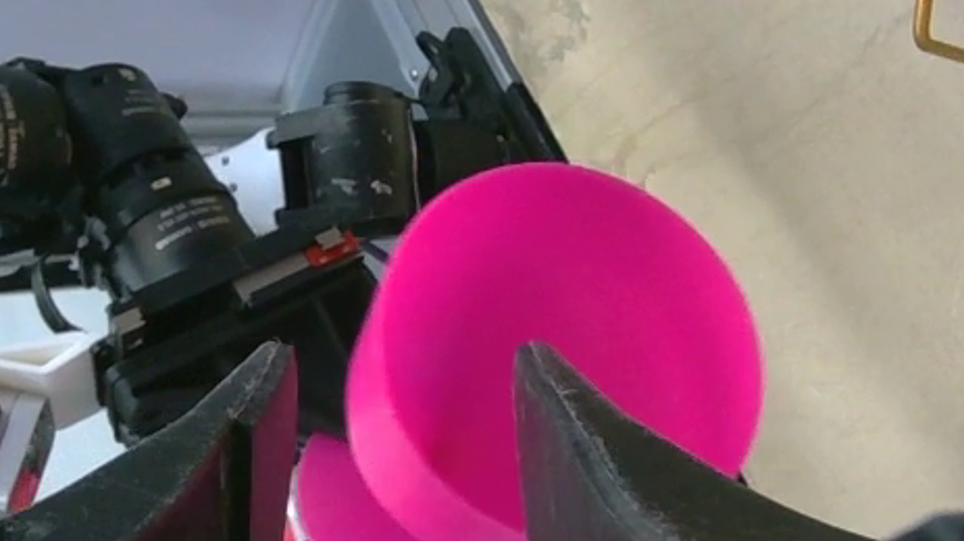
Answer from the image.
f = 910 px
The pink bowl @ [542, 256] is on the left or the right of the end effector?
My answer: right.
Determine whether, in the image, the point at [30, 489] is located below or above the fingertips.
The point at [30, 489] appears below the fingertips in the image.
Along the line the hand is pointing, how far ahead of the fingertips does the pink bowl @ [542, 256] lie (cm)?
Estimated 4 cm.
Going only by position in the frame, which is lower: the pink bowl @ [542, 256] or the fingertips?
In the frame, the fingertips appear lower than the pink bowl @ [542, 256].
